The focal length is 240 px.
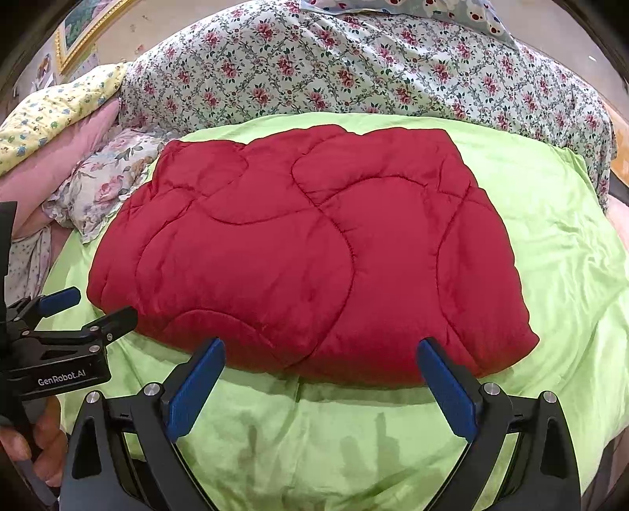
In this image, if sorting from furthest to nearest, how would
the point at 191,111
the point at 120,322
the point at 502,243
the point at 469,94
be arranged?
1. the point at 191,111
2. the point at 469,94
3. the point at 502,243
4. the point at 120,322

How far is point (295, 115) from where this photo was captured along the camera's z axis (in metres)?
0.505

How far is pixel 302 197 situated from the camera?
0.201 metres

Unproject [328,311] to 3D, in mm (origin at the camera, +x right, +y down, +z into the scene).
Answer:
(6, 26, 154)

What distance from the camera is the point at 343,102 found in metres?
0.490

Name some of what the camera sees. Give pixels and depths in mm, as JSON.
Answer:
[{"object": "floral bedspread", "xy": [354, 75], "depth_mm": 420}]

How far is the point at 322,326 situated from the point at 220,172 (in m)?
0.218

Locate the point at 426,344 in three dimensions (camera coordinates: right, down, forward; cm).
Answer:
(5.0, 3.4, 10.1)

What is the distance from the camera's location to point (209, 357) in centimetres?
9.3

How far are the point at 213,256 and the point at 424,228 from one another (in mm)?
165

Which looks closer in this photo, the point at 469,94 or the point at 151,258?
the point at 151,258

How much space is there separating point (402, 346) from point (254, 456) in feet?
0.517

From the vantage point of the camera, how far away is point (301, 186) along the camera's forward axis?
0.210 metres

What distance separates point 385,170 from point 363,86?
1.335 ft

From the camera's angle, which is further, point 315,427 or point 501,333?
point 315,427

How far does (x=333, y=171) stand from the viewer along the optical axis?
0.706 ft

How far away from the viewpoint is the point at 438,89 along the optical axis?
16.29 inches

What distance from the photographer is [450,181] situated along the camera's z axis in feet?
0.675
